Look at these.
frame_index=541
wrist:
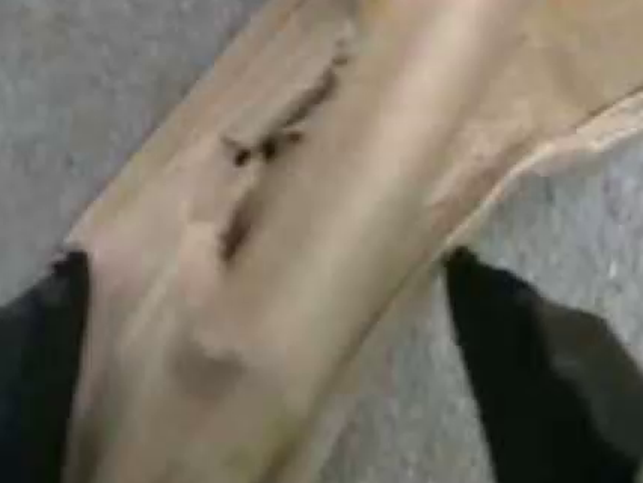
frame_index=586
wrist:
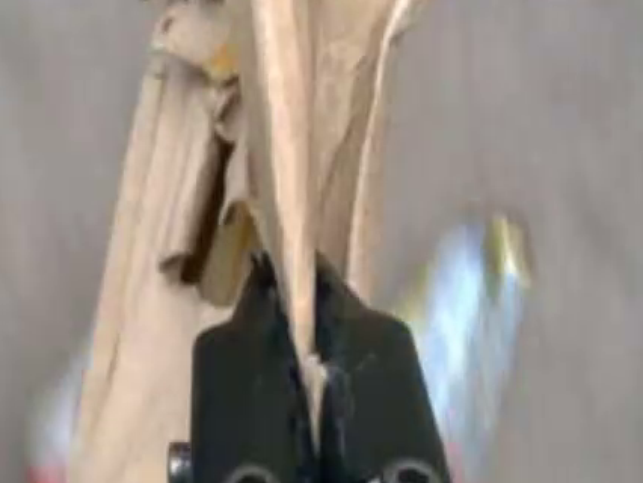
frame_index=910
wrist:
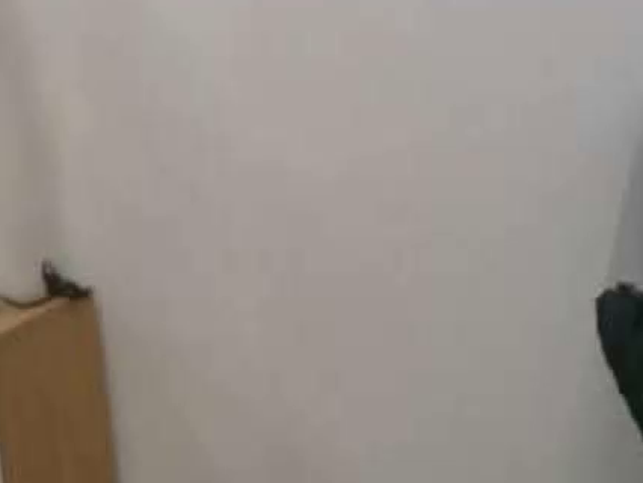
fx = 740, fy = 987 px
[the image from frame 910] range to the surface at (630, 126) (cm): 107.4
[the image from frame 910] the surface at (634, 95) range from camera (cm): 107.1
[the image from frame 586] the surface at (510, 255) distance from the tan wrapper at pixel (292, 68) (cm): 44.9
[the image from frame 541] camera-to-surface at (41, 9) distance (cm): 16.6
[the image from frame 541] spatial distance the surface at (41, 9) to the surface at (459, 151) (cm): 9.7
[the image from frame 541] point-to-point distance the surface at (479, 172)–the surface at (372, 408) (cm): 4.4
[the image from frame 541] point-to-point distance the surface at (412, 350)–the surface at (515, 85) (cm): 4.6
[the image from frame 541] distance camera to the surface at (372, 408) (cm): 16.3
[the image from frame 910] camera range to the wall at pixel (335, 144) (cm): 111.2
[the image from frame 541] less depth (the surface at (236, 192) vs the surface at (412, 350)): surface at (236, 192)
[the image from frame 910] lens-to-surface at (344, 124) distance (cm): 110.9
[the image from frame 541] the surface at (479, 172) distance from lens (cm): 14.8
